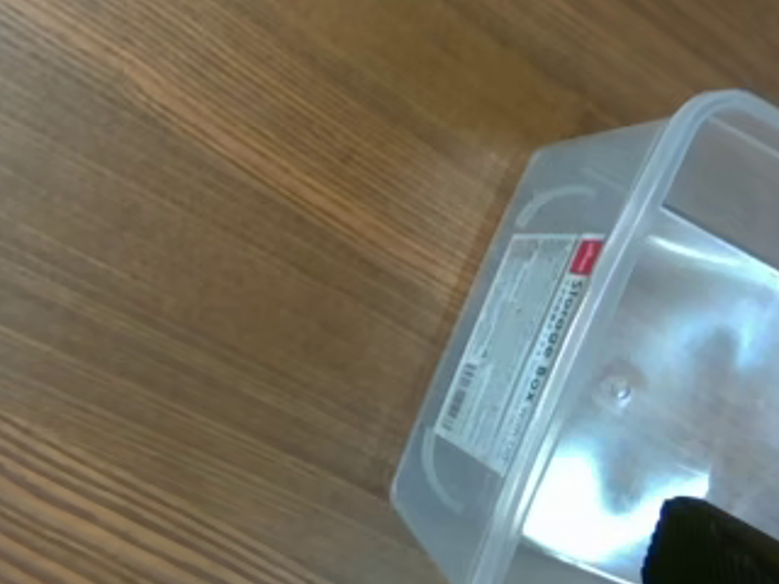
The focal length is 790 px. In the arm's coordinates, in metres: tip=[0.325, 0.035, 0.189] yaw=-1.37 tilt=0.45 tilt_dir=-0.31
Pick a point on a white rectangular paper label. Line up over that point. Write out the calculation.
White rectangular paper label: pixel (548, 261)
Where the gripper would land: (150, 311)
Error right in the picture ≈ 0.128 m
Error up in the picture ≈ 0.022 m
Picture right, in the arm's axes = (cos(yaw), sin(yaw)) = (cos(-1.37), sin(-1.37)) = (0.199, -0.980)
Picture up, in the arm's axes = (-sin(yaw), cos(yaw)) = (0.980, 0.199)
Move = error right × picture right + error up × picture up = 0.128 × (0.199, -0.980) + 0.022 × (0.980, 0.199) = (0.047, -0.121) m
Target = tip + move = (0.325, 0.035) + (0.047, -0.121) = (0.372, -0.086) m
Length of the move = √(0.047² + (-0.121)²) = 0.130 m
Lined up before the move (within 0.02 m)? 0.130 ≥ 0.02, so no
